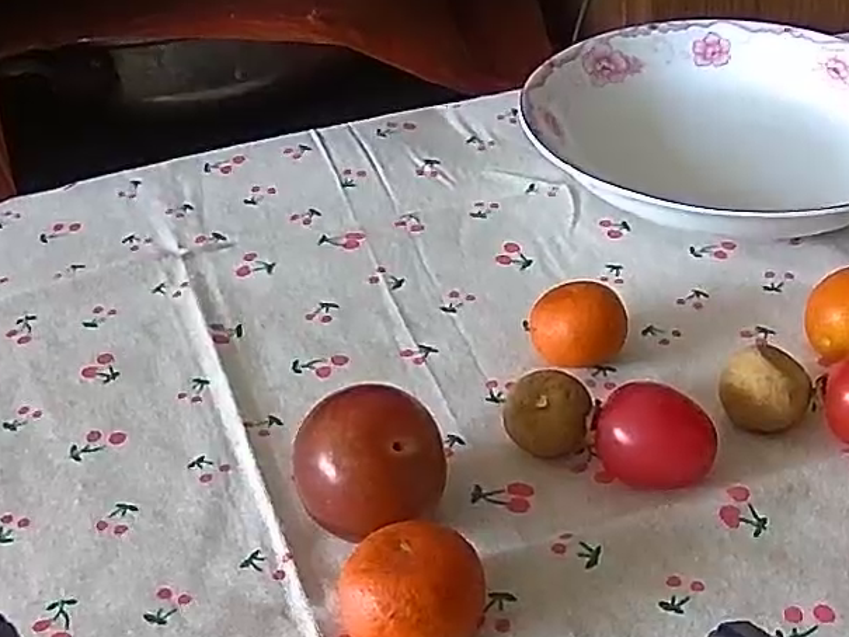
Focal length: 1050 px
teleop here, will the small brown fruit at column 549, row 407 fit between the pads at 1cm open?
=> No
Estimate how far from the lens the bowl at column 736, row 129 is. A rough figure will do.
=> Around 44cm
